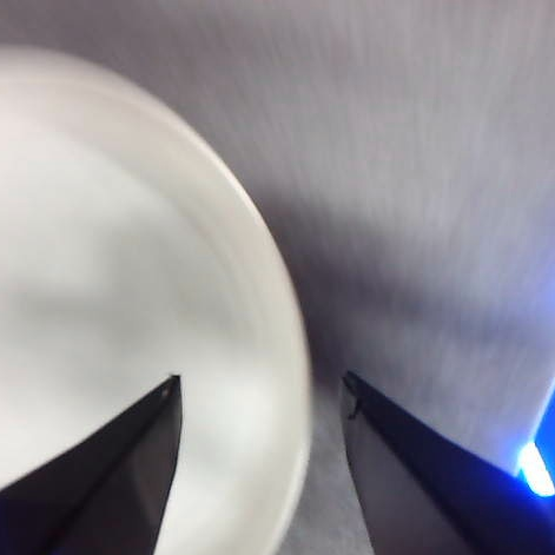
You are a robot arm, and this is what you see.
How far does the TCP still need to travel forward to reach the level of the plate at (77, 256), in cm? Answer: Approx. 6.4 cm.
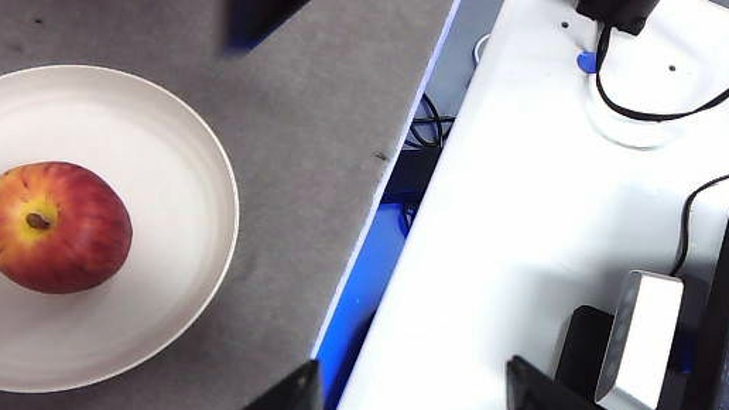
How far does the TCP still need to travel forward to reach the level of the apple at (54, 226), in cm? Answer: Approx. 20.0 cm.
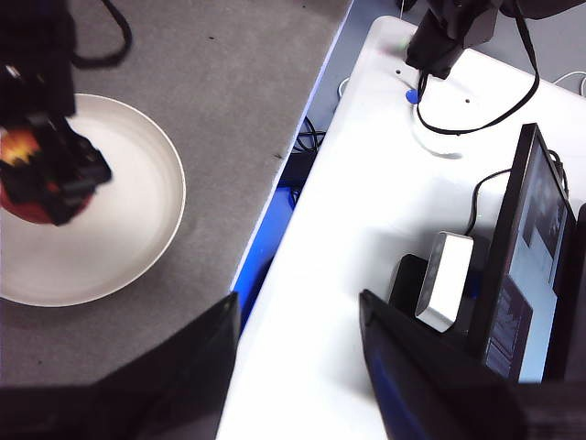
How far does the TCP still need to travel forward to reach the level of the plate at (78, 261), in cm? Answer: Approx. 22.0 cm.
